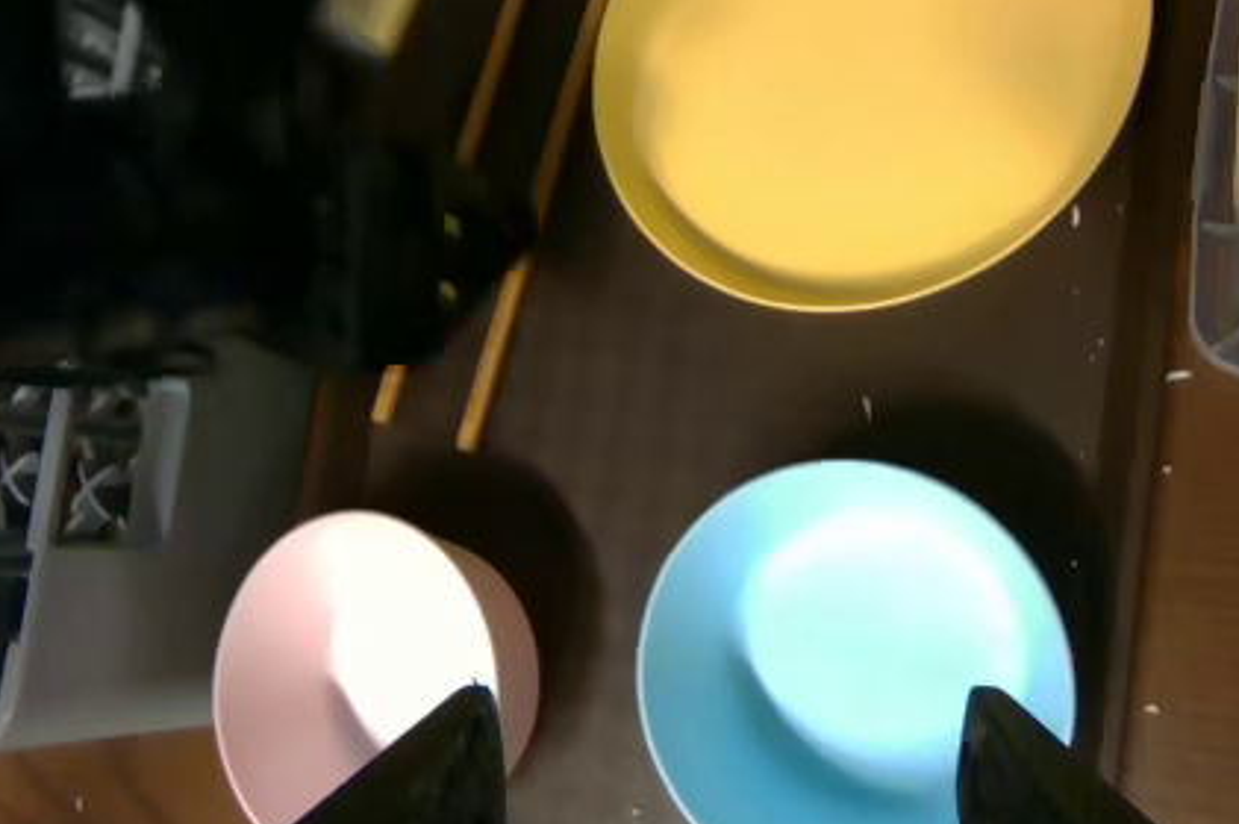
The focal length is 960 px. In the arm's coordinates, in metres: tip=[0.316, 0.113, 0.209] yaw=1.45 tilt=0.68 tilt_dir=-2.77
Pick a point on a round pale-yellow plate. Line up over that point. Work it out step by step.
Round pale-yellow plate: pixel (875, 45)
Where the gripper would land: (970, 641)
Offset right in the picture ≈ -0.025 m
Offset up in the picture ≈ 0.199 m
Picture right, in the arm's axes = (cos(yaw), sin(yaw)) = (cos(1.45), sin(1.45)) = (0.121, 0.993)
Picture up, in the arm's axes = (-sin(yaw), cos(yaw)) = (-0.993, 0.121)
Move = offset right × picture right + offset up × picture up = -0.025 × (0.121, 0.993) + 0.199 × (-0.993, 0.121) = (-0.201, -0.001) m
Target = tip + move = (0.316, 0.113) + (-0.201, -0.001) = (0.115, 0.112) m
Length of the move = √((-0.201)² + (-0.001)²) = 0.201 m
Lined up before moving (within 0.02 m)? 0.201 ≥ 0.02, so no
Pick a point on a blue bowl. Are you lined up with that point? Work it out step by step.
Blue bowl: pixel (849, 601)
Where the gripper would land: (970, 641)
Offset right in the picture ≈ -0.038 m
Offset up in the picture ≈ 0.012 m
Picture right, in the arm's axes = (cos(yaw), sin(yaw)) = (cos(1.45), sin(1.45)) = (0.121, 0.993)
Picture up, in the arm's axes = (-sin(yaw), cos(yaw)) = (-0.993, 0.121)
Move = offset right × picture right + offset up × picture up = -0.038 × (0.121, 0.993) + 0.012 × (-0.993, 0.121) = (-0.017, -0.036) m
Target = tip + move = (0.316, 0.113) + (-0.017, -0.036) = (0.299, 0.077) m
Length of the move = √((-0.017)² + (-0.036)²) = 0.040 m
Lined up (within 0.02 m)? 0.040 ≥ 0.02, so no
